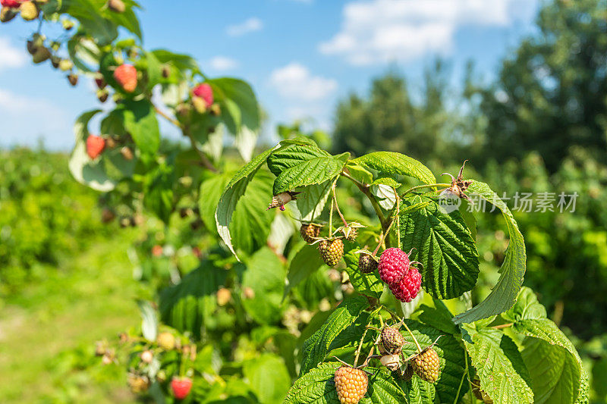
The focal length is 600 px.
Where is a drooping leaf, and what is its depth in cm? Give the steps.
Position in the image: (507, 267)
Edge pixels: (496, 313), (502, 201)
Size in pixels = sqrt((502 - 496)**2 + (313 - 201)**2) = 112 px
Actual size ~ 6.3 cm
Distance = focal length * actual size / size in pixels = 600 * 6.3 / 112 = 33.8 cm
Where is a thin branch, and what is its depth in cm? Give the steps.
Position in the image: (397, 219)
Edge pixels: (395, 189), (398, 248)
Size in pixels = sqrt((398 - 395)**2 + (248 - 189)**2) = 59 px
Actual size ~ 3.5 cm
Distance = focal length * actual size / size in pixels = 600 * 3.5 / 59 = 35.6 cm
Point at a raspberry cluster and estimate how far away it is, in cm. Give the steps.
Position in the image: (399, 274)
Edge pixels: (386, 249), (413, 299)
Size in pixels = sqrt((413 - 386)**2 + (299 - 249)**2) = 57 px
Actual size ~ 3.2 cm
Distance = focal length * actual size / size in pixels = 600 * 3.2 / 57 = 33.7 cm
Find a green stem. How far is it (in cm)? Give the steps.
Position in the image: (370, 198)
Edge pixels: (343, 171), (387, 225)
Size in pixels = sqrt((387 - 343)**2 + (225 - 171)**2) = 70 px
Actual size ~ 4.5 cm
Distance = focal length * actual size / size in pixels = 600 * 4.5 / 70 = 38.6 cm
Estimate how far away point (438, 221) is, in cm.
35.8
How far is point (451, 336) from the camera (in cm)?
38.2
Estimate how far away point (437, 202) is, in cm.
36.6
